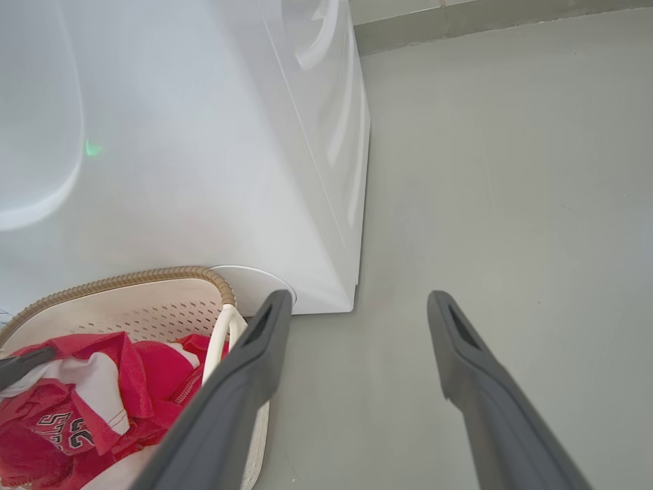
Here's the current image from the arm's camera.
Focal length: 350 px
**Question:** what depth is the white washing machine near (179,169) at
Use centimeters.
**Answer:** 27.2 centimeters.

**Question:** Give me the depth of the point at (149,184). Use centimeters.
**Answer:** 28.8 centimeters.

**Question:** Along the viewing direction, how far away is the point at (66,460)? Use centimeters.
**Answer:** 31.1 centimeters.

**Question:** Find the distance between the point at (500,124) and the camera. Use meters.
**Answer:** 0.629 meters.

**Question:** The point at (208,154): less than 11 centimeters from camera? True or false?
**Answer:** False.

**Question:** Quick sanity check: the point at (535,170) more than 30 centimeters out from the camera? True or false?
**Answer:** True.

